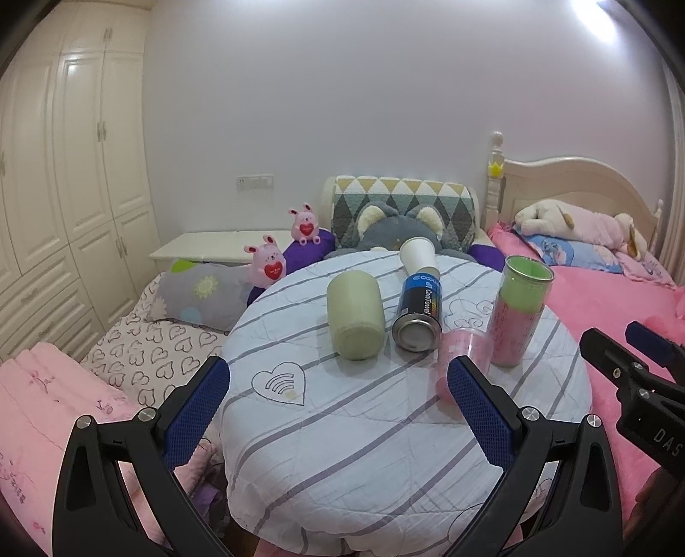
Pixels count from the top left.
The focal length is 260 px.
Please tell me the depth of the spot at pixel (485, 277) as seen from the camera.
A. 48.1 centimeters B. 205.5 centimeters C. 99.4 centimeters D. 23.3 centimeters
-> A. 48.1 centimeters
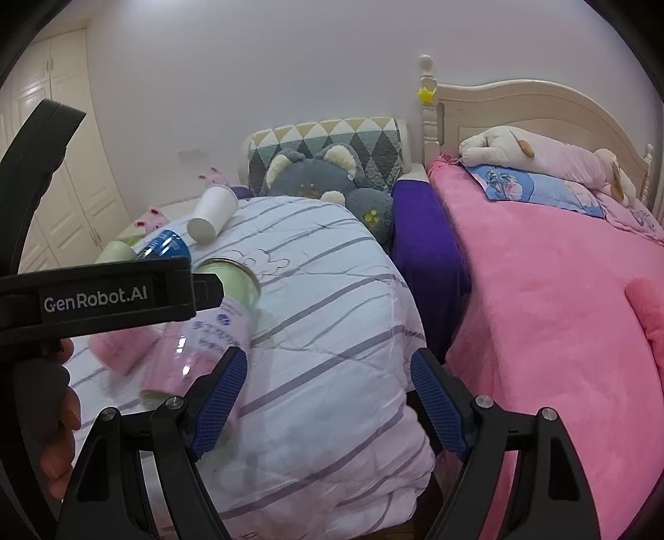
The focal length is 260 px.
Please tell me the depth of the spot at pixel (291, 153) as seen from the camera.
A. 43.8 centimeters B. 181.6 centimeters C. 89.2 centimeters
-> C. 89.2 centimeters
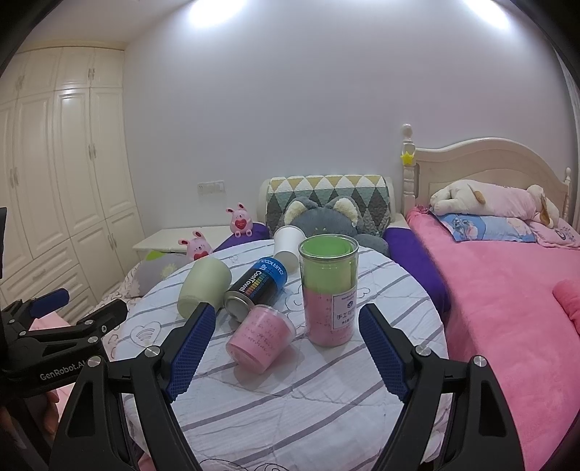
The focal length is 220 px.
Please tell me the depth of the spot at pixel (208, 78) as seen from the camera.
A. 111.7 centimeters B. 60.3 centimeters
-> A. 111.7 centimeters
